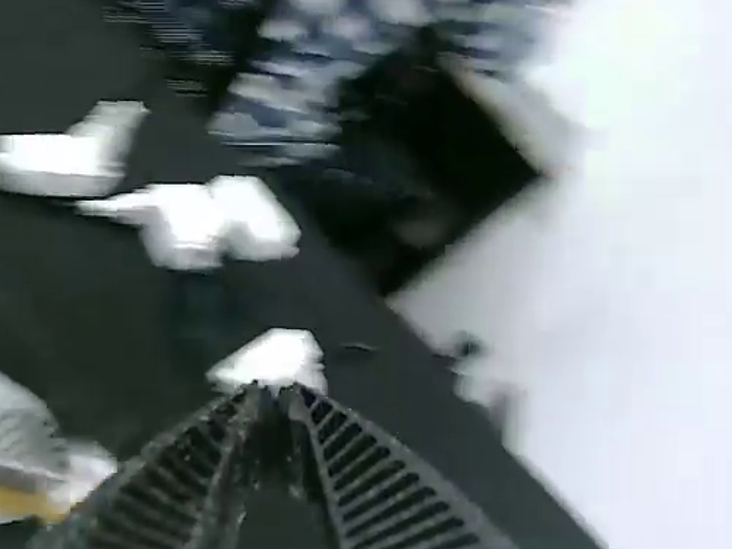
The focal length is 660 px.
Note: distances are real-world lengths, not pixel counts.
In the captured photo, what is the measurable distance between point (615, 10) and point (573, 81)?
147 mm

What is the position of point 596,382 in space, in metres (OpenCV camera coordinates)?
(0.389, 0.184, 1.160)

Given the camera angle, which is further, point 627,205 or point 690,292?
point 627,205

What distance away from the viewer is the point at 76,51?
44.0 cm

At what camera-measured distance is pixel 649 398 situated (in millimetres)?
1069

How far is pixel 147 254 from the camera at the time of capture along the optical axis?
0.37m

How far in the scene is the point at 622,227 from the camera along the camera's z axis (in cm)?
126.1

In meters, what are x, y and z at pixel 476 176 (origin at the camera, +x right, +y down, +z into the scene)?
(0.228, -0.203, 1.399)

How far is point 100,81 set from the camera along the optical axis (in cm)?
43.8

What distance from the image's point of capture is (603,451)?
1096 mm

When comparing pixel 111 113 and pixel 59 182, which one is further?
pixel 111 113

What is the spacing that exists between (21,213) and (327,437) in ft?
0.92

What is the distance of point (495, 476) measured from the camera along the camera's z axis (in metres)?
0.47

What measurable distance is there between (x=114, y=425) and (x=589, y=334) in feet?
3.47

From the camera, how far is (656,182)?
4.077 ft

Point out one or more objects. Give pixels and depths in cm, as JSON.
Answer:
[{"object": "black cloth", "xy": [35, 277], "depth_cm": 30.9}]

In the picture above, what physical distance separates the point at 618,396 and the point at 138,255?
0.95 meters

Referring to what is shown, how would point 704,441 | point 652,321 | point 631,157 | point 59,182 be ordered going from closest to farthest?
point 59,182 → point 704,441 → point 652,321 → point 631,157
